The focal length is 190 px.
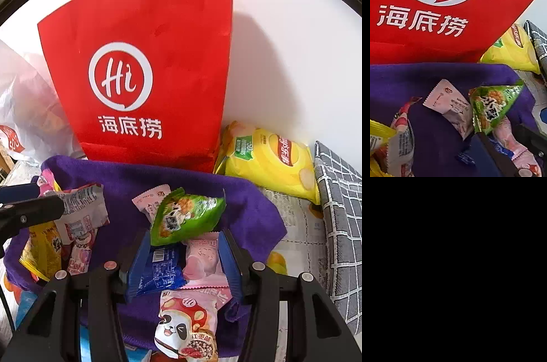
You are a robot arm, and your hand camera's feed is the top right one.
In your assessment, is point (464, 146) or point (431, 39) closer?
point (431, 39)

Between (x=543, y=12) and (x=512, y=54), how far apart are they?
205mm

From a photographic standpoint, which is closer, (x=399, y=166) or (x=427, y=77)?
(x=399, y=166)

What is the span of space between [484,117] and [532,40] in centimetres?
27.0

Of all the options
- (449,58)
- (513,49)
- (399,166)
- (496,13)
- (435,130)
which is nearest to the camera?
(399,166)

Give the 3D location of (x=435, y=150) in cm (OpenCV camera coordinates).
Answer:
(-2.5, 7.1, 21.3)

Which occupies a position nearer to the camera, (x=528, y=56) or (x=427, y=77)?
(x=427, y=77)

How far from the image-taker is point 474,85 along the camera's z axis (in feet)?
0.920

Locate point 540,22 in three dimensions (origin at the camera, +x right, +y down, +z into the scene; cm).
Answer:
(22.7, -16.8, 46.7)

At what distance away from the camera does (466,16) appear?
19.5cm

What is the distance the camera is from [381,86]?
208 millimetres

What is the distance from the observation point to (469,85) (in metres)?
0.276

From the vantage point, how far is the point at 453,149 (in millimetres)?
224

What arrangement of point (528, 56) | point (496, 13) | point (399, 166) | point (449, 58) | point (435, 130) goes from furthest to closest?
point (528, 56) > point (449, 58) > point (435, 130) > point (496, 13) > point (399, 166)

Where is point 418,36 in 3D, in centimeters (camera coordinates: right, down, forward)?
(-4.2, -5.7, 20.3)

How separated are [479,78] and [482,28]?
83mm

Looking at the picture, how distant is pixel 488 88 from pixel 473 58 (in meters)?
0.054

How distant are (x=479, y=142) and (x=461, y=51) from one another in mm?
159

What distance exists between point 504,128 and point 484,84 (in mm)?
75

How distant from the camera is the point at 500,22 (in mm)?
219

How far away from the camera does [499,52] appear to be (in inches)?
12.34

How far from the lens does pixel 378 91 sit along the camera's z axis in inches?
8.18

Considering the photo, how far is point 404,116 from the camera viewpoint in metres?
0.145
